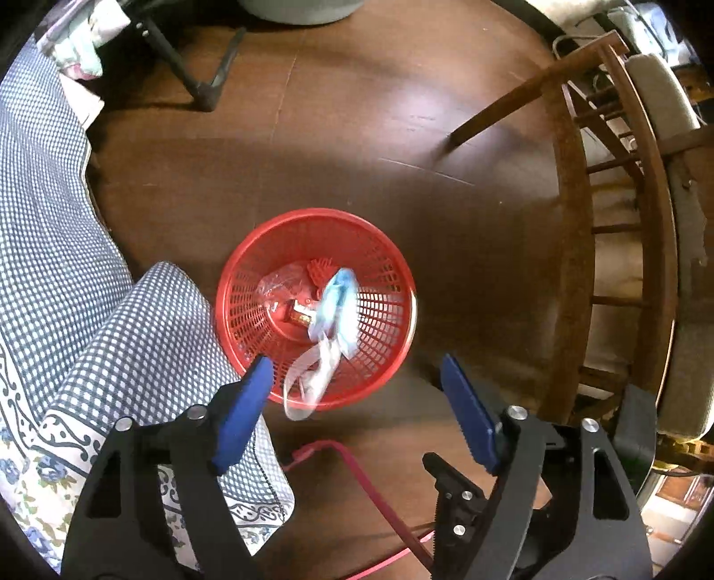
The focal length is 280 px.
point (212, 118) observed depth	38.8 cm
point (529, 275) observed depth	59.7 cm
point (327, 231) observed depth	31.0 cm
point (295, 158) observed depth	43.7 cm
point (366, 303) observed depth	38.0 cm
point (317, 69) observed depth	43.7 cm
